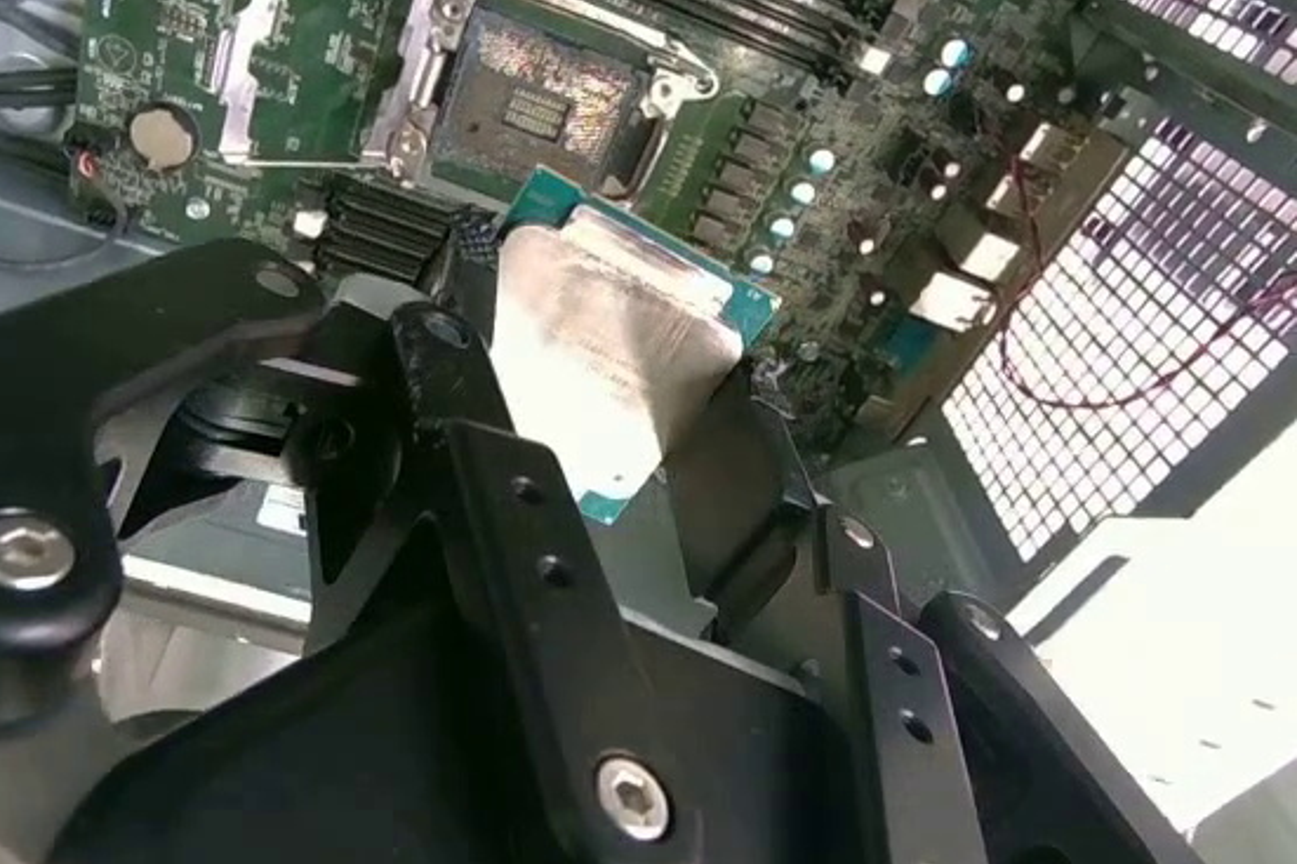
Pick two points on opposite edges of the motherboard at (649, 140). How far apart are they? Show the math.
True span ≈ 31.4 cm
Edges: (78, 140), (1072, 140)
Apparent span = 1072 - 78 = 994 px
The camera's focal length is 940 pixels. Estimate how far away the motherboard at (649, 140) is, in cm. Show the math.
Depth = focal length · true span / apparent span = 940 · 31.4 / 994 = 29.7 cm
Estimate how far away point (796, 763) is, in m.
0.078
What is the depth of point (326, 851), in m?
0.057
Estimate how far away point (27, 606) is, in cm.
5.9
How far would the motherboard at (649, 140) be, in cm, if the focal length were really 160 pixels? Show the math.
Depth = focal length · true span / apparent span = 160 · 31.4 / 994 = 5.1 cm
